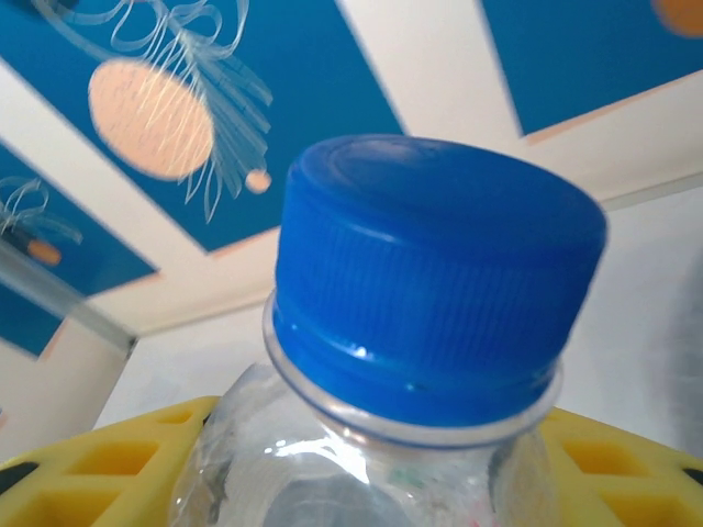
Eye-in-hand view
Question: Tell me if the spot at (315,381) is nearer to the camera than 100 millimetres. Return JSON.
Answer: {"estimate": true}

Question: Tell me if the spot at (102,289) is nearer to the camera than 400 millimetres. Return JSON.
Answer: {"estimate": false}

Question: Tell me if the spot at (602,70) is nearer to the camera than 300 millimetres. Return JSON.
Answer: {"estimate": false}

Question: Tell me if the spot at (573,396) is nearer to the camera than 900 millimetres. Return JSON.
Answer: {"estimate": true}

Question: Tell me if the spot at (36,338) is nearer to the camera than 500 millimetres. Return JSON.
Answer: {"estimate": false}

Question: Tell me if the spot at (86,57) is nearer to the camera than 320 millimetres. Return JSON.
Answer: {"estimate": false}

